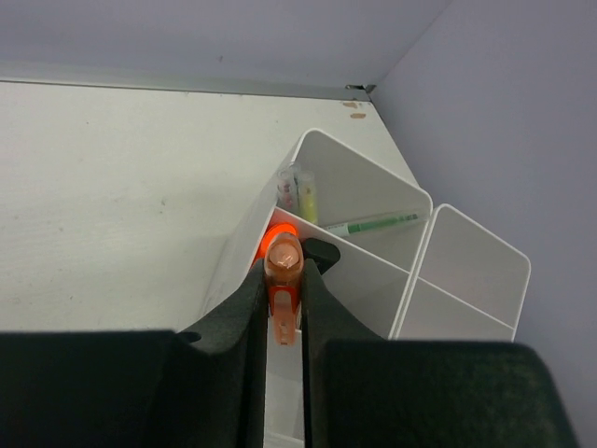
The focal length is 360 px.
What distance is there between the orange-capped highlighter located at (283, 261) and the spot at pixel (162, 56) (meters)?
0.309 m or so.
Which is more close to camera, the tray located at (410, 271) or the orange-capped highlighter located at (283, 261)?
That would be the orange-capped highlighter.
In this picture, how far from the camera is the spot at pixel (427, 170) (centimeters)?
I'd say 52.2 cm.
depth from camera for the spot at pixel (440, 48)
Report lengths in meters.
I'd estimate 0.481 m.
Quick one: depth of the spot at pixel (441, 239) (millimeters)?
Estimated at 253 mm.
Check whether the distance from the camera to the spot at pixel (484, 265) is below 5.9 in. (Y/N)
N
